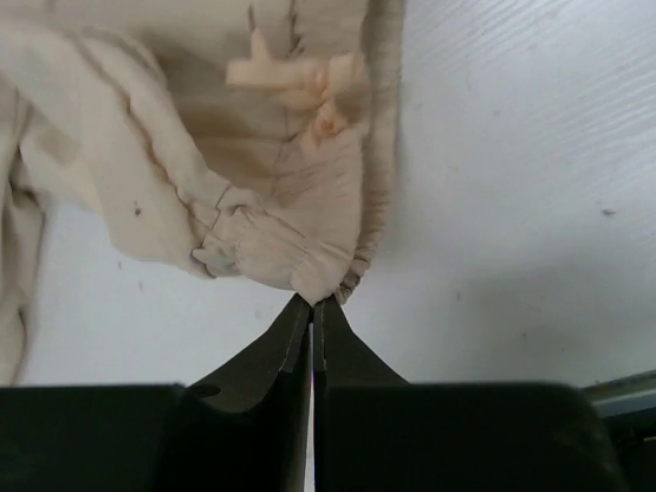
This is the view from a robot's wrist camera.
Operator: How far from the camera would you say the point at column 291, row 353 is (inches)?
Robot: 3.7 inches
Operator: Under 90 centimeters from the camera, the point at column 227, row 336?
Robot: yes
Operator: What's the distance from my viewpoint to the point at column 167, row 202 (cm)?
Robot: 17.9 centimeters
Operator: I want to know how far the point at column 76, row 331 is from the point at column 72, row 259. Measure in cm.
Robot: 8.0 centimeters
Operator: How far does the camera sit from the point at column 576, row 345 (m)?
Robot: 0.248 meters
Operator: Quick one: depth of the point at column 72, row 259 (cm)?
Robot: 42.9 centimeters
